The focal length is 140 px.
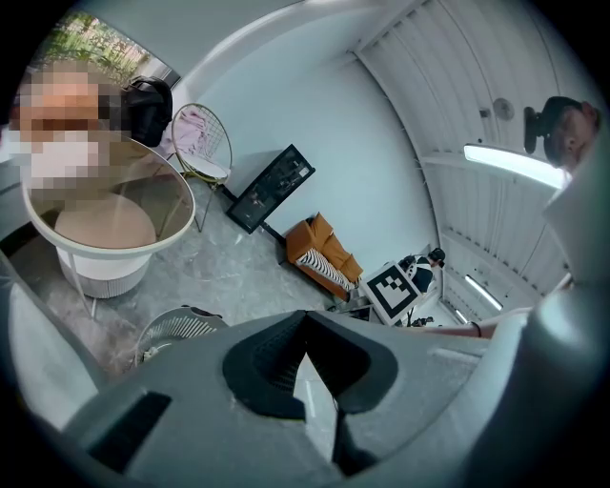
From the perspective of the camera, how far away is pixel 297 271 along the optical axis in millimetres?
2096

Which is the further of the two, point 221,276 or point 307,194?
point 307,194

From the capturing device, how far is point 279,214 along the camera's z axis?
2047 mm

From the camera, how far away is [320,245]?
84.26 inches

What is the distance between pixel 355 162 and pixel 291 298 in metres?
2.012

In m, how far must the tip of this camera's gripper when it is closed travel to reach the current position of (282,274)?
1.635

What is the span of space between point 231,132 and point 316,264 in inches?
77.81

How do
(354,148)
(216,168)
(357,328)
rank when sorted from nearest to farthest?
(357,328) → (216,168) → (354,148)

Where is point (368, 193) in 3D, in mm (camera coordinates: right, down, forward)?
(1022, -737, 2146)

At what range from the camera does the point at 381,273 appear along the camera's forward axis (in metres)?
0.170

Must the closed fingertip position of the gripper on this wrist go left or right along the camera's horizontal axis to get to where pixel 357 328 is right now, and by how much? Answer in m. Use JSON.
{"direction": "right", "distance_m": 0.024}

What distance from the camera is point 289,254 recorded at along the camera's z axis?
1.876 meters

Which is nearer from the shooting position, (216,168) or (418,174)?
(216,168)

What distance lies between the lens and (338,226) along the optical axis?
2.302 meters

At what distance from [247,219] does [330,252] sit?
4.291 ft

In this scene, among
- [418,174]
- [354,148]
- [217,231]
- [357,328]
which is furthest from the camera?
[418,174]

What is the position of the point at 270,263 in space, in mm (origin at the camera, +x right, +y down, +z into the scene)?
(-395, 273, 1620)

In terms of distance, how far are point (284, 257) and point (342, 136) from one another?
189.4 cm

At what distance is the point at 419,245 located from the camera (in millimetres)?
2959

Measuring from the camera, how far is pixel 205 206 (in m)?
1.283

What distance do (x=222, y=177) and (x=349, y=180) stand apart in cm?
173.9

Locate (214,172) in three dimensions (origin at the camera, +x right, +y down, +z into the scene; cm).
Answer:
(-57.4, -42.9, 79.0)

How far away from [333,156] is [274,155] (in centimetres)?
78.9

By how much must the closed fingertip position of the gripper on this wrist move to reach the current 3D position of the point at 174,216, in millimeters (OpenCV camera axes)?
(-571, -153, 388)

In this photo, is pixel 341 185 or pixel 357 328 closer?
pixel 357 328

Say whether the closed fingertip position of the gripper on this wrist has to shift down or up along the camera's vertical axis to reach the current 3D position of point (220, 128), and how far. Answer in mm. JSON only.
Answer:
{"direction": "up", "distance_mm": 931}

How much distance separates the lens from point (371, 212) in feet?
7.529
